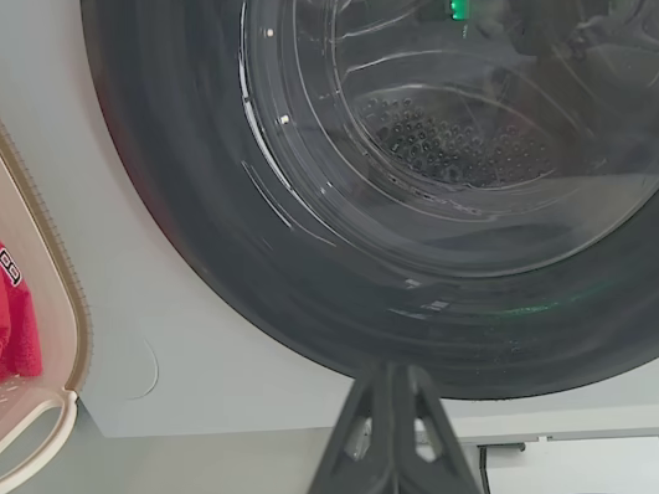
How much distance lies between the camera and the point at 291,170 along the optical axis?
438mm

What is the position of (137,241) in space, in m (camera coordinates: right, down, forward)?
(-0.148, -0.002, 0.492)

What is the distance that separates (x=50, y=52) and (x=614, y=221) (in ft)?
1.300

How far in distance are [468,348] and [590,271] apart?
0.318ft

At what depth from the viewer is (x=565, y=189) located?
41.8 centimetres

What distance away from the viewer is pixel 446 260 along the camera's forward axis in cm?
44.0

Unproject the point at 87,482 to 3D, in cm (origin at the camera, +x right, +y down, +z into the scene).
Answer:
(-24.9, 24.5, 64.4)

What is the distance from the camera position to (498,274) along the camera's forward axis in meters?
0.426

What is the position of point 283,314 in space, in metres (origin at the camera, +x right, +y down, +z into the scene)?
(-0.032, 0.050, 0.437)

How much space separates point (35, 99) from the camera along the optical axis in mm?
451

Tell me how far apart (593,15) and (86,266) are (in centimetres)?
42.0

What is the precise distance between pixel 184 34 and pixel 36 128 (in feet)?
0.499

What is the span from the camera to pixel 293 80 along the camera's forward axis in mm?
439

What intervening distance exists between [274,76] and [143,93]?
3.50 inches

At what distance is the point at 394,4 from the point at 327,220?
0.504ft

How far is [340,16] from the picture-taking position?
1.411 ft

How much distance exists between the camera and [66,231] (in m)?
0.504

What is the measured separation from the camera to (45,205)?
1.622 ft

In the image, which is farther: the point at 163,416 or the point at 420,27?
the point at 163,416

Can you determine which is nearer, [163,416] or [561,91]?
[561,91]
